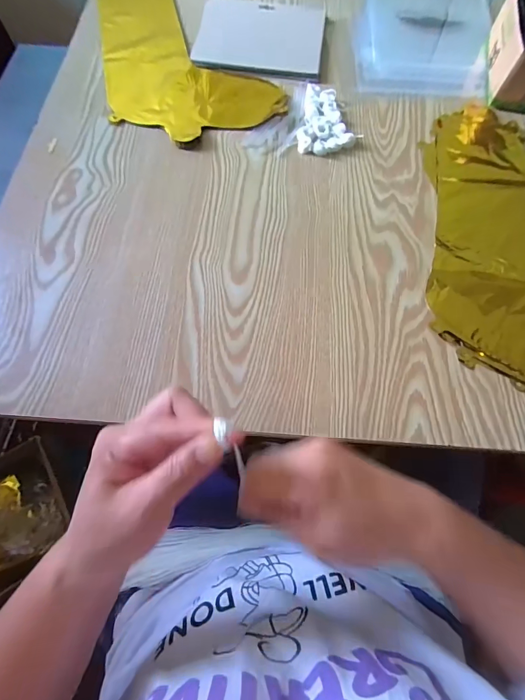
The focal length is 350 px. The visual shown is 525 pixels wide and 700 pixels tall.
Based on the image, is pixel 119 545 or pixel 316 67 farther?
pixel 316 67

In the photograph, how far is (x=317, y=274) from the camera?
400 millimetres

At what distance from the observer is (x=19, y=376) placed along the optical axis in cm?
34.8

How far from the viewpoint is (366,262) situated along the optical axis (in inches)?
16.04

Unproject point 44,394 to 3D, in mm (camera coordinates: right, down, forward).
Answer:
(-208, 43, 340)

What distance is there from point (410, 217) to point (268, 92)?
294 millimetres

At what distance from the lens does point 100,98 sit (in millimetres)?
510

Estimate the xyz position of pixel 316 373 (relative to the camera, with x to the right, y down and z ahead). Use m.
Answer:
(0.054, 0.024, 0.351)

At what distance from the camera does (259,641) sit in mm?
236

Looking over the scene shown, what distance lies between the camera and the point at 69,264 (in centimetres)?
40.3

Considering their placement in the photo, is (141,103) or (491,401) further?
(141,103)

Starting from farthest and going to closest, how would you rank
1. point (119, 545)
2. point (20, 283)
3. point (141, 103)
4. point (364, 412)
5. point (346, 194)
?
point (141, 103)
point (346, 194)
point (20, 283)
point (364, 412)
point (119, 545)

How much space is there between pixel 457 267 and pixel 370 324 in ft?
0.419

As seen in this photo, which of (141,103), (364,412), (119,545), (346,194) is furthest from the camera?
(141,103)

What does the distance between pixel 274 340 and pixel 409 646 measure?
263mm

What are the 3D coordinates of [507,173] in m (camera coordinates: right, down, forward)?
(0.324, -0.233, 0.462)

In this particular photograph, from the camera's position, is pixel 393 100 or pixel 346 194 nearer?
pixel 346 194

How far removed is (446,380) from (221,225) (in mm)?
306

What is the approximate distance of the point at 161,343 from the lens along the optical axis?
0.364m

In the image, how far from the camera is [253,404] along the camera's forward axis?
1.106 feet

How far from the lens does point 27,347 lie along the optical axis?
362 mm

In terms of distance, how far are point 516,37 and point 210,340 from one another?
1.930ft

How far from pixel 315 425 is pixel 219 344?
0.126m
